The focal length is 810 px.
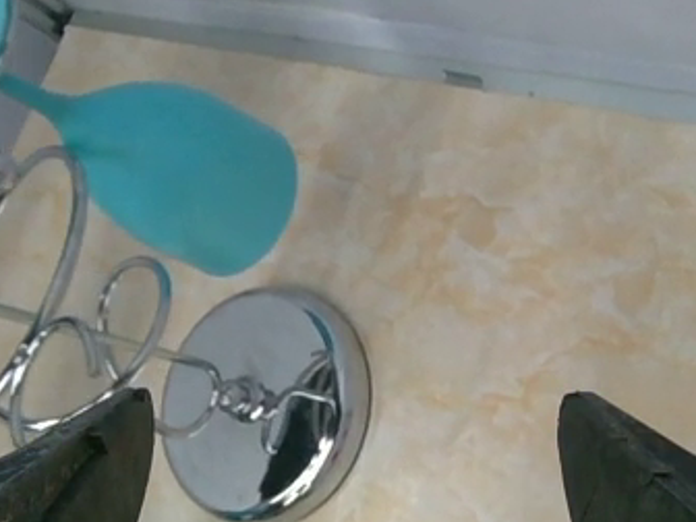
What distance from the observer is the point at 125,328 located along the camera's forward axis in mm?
593

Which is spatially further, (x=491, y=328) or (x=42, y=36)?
(x=42, y=36)

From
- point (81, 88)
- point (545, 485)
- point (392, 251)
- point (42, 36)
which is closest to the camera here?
point (545, 485)

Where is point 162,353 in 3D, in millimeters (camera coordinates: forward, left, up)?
(516, 117, -58)

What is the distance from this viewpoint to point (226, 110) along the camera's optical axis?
395 mm

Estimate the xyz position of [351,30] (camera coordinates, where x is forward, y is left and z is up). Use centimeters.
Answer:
(55.7, -0.2, 15.7)

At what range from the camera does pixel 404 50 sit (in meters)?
0.531

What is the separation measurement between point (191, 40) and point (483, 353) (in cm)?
36.3

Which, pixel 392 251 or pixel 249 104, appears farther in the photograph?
pixel 249 104

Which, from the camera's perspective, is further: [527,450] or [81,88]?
[81,88]

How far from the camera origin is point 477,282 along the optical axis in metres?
0.456

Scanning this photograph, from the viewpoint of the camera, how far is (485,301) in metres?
0.449

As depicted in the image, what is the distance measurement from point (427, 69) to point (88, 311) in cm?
31.1

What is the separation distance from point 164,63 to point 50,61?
19.7 cm

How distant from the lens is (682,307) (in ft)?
1.288

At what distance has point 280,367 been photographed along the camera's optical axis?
48.4 cm

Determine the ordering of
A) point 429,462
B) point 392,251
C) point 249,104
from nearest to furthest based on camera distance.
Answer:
point 429,462 < point 392,251 < point 249,104

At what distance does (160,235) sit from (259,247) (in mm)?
51

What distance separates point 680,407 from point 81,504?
33.5cm

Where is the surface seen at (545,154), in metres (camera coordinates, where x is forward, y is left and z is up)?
(0.456, -0.112, 0.060)

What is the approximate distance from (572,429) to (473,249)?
1.084 ft

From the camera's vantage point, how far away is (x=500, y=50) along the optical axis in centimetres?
49.1

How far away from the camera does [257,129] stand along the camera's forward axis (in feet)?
1.333
